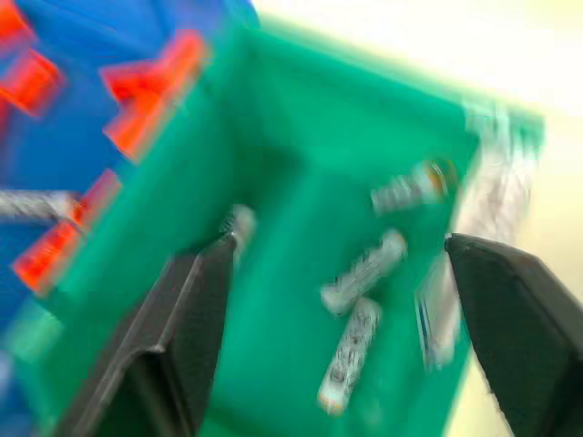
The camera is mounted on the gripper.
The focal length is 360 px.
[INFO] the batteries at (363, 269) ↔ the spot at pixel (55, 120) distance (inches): 9.2
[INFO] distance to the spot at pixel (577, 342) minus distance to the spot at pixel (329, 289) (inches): -5.7
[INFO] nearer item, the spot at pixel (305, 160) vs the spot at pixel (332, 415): spot at pixel (332, 415)
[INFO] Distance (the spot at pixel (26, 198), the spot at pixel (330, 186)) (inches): 7.4
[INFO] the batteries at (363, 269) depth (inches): 8.0
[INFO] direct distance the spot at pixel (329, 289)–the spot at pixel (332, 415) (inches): 2.5
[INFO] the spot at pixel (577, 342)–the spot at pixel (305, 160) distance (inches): 7.3
